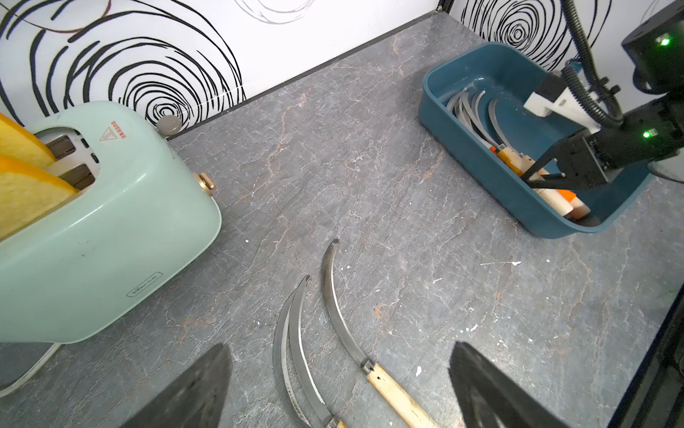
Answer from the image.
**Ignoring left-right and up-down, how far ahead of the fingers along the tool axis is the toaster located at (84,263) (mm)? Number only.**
111

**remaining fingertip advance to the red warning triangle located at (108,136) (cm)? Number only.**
16.9

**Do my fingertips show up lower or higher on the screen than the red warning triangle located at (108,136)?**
Lower

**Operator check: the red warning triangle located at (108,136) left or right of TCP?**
left

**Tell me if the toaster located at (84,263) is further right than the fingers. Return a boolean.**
False

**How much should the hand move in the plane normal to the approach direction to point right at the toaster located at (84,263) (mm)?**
left by 230, then down by 45

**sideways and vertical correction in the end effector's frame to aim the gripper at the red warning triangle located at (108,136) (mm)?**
left by 217, then up by 49

